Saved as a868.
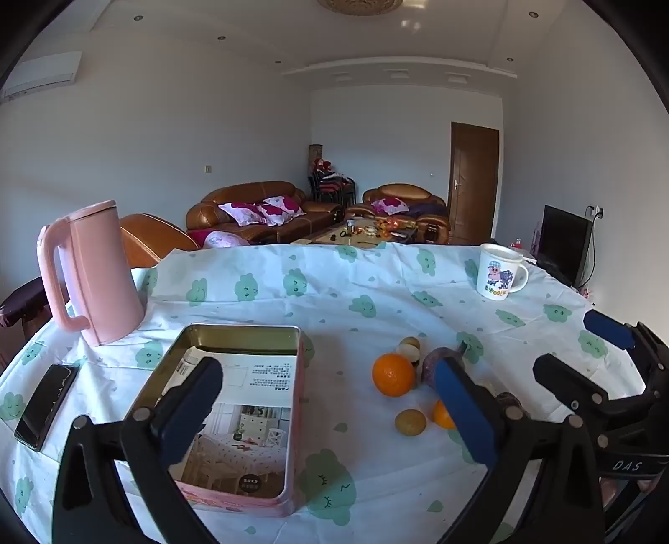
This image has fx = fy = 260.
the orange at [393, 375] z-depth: 9 inches
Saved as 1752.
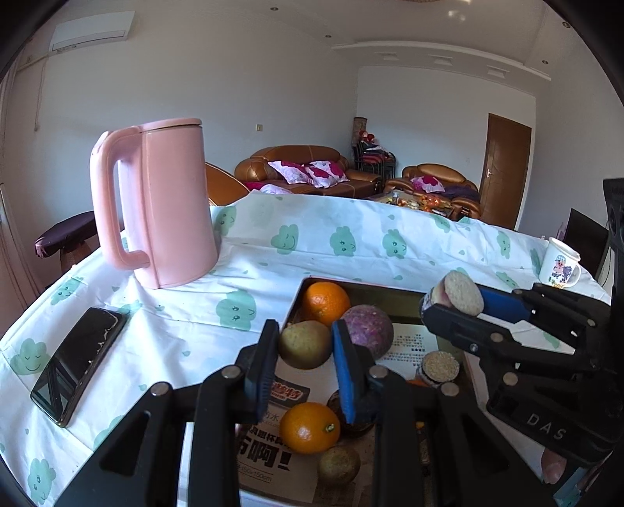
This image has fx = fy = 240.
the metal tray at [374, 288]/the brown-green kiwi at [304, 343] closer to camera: The brown-green kiwi
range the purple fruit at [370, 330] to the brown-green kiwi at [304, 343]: 4 inches
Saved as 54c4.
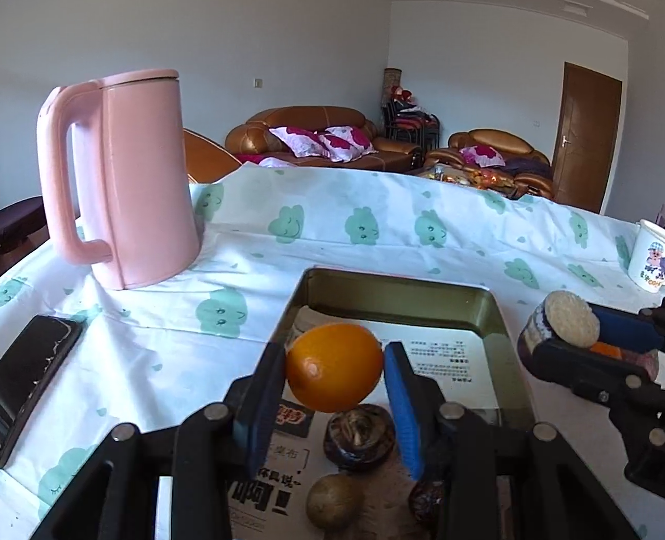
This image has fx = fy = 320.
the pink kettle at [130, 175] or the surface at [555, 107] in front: The pink kettle at [130, 175]
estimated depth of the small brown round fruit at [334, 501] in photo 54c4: 4 inches
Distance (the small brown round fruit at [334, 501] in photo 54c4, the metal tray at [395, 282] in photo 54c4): 6 inches
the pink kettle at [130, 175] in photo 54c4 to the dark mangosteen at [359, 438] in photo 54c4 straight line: 11 inches
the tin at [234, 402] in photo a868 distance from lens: 9 inches
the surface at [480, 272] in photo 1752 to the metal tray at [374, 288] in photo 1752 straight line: 10 inches
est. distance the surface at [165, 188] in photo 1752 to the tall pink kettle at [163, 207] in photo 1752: 1 inch
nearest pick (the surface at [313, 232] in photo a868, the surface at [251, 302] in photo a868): The surface at [251, 302] in photo a868
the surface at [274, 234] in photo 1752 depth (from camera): 15 inches
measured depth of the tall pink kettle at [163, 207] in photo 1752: 10 inches
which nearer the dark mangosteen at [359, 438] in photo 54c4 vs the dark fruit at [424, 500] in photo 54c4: The dark fruit
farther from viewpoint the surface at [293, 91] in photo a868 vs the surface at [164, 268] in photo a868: The surface at [293, 91] in photo a868
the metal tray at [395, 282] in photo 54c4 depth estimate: 9 inches
